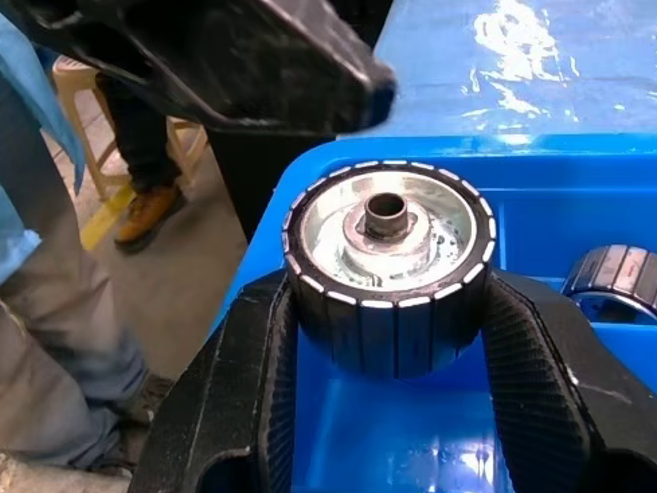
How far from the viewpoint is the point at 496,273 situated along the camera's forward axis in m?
0.092

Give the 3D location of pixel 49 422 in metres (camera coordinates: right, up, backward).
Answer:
(-0.419, -0.264, -0.788)

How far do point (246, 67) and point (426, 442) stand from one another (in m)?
0.129

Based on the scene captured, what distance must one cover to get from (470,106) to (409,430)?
207 millimetres

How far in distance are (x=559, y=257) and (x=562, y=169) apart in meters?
0.031

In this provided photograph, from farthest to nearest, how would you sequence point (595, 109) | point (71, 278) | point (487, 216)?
point (71, 278), point (595, 109), point (487, 216)

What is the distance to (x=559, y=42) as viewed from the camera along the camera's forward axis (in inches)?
13.55

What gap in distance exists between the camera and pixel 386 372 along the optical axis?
0.091m

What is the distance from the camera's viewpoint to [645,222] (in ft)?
0.517

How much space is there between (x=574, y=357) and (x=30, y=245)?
0.654 metres

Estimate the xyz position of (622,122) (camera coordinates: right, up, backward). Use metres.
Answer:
(0.153, 0.064, -0.269)

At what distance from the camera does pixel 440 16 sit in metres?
0.407

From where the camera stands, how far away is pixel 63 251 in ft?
2.473

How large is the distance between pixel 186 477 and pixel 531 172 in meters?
0.134

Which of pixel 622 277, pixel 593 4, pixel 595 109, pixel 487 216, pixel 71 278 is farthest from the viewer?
pixel 71 278

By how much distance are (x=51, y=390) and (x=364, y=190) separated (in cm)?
83.2

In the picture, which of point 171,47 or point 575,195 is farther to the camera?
point 575,195

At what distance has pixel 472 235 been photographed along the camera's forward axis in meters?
0.088

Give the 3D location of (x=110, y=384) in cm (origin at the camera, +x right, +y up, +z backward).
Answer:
(-38.6, -24.6, -93.6)

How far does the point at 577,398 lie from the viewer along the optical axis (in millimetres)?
63

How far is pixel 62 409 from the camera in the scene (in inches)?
31.76

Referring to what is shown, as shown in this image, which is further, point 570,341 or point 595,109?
point 595,109

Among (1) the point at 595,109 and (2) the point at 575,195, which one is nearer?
(2) the point at 575,195
